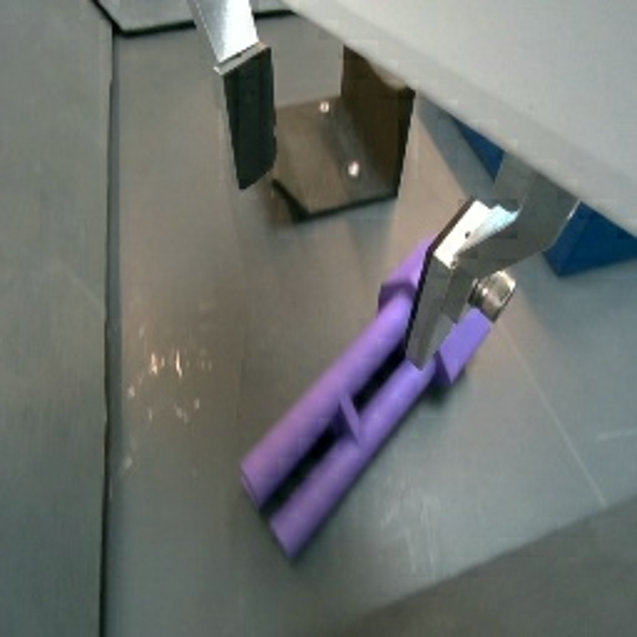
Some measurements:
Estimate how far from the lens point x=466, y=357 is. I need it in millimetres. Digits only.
220

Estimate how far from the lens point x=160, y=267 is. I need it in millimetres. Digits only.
279

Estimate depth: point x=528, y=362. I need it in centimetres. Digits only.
24.5

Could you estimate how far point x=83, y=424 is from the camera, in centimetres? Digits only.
20.1

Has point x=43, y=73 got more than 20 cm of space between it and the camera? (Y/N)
Y.

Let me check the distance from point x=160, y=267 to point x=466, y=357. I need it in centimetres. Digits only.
21.0

